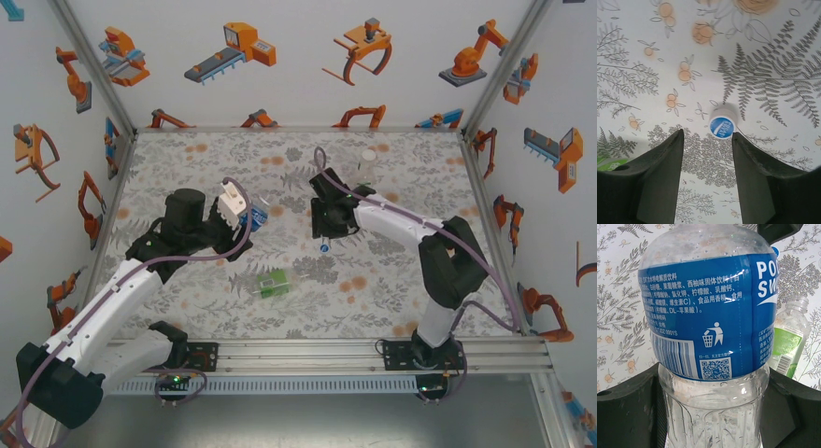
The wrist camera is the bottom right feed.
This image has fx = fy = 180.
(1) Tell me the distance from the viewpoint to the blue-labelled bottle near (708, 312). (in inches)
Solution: Somewhere near 2.4in.
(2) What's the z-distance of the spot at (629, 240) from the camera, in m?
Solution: Maybe 0.350m.
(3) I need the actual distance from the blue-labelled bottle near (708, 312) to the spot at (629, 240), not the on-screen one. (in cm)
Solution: Approximately 37.0cm.
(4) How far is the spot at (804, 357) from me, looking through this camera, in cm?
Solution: About 30.8cm.
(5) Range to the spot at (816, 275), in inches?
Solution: It's 12.7in away.
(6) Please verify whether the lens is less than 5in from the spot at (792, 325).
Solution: No
